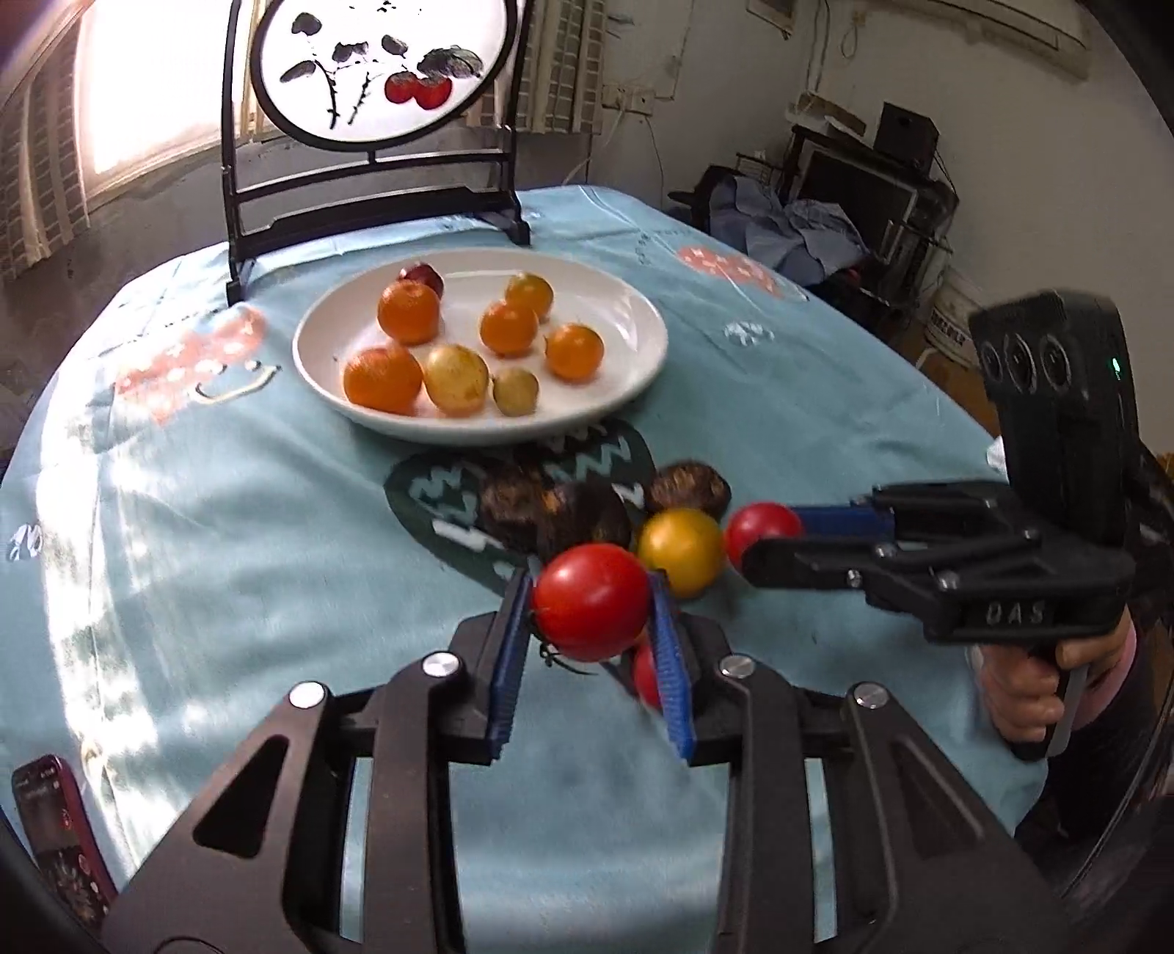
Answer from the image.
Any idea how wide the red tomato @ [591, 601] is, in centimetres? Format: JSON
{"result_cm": 3.1}
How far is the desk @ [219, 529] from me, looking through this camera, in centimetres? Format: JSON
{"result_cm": 17.2}
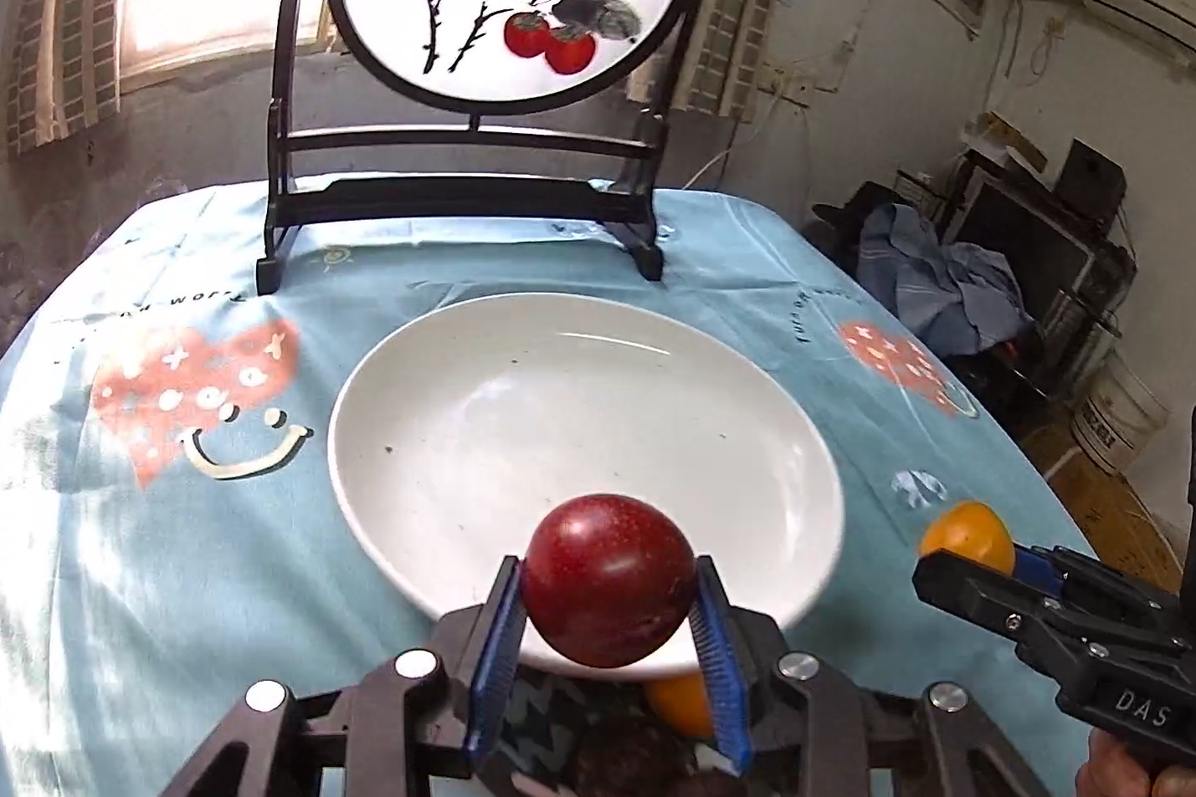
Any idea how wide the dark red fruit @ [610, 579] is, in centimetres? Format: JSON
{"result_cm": 3.6}
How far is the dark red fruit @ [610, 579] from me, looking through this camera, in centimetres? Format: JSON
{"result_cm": 9.5}
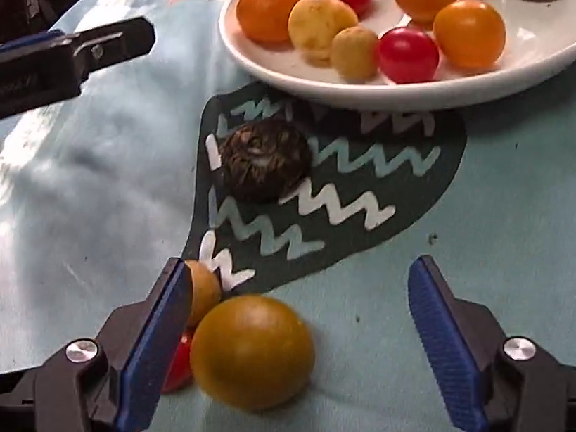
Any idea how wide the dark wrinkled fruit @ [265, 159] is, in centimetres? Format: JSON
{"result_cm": 4.1}
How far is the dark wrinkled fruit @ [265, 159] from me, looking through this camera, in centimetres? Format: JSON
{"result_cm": 19.2}
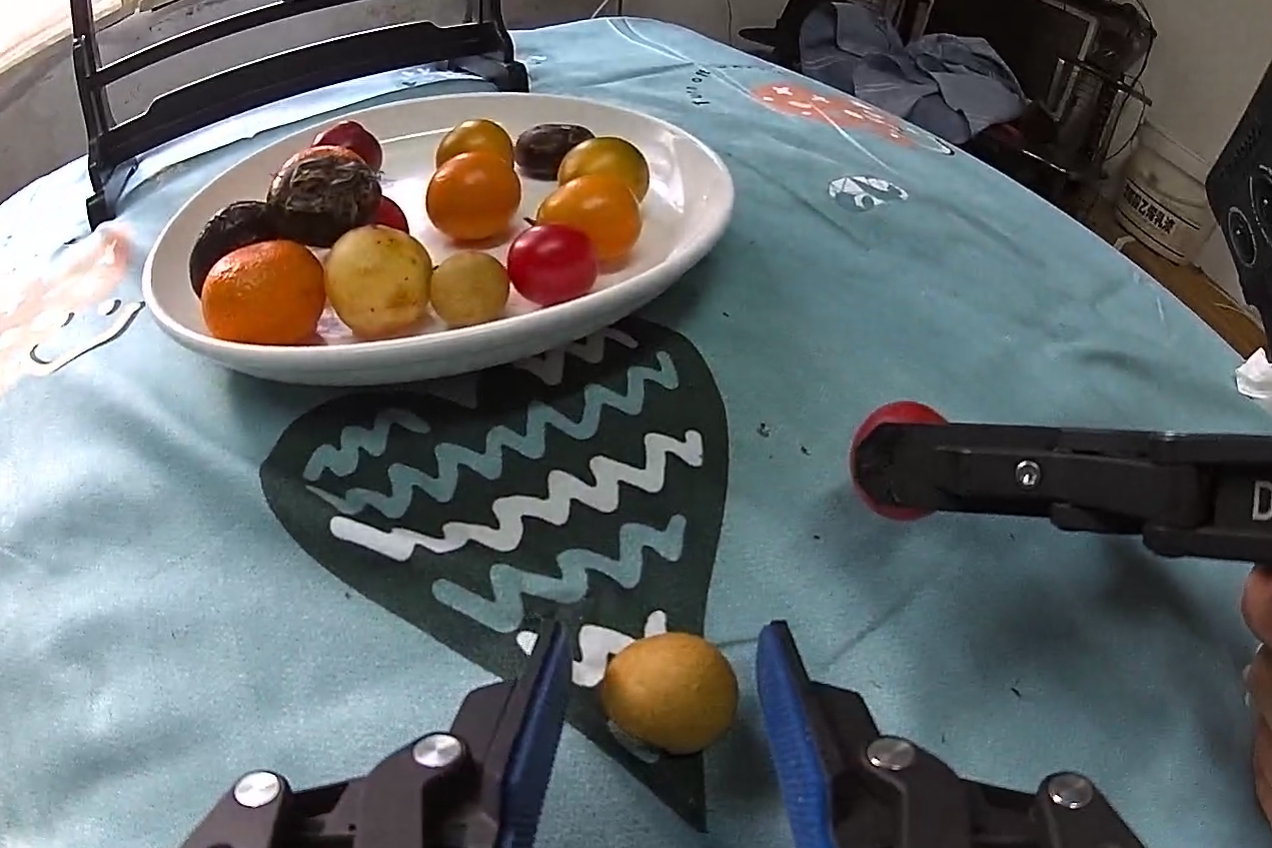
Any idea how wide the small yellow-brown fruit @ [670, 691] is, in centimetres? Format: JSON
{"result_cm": 2.8}
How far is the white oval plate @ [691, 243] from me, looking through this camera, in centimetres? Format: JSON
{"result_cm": 19.3}
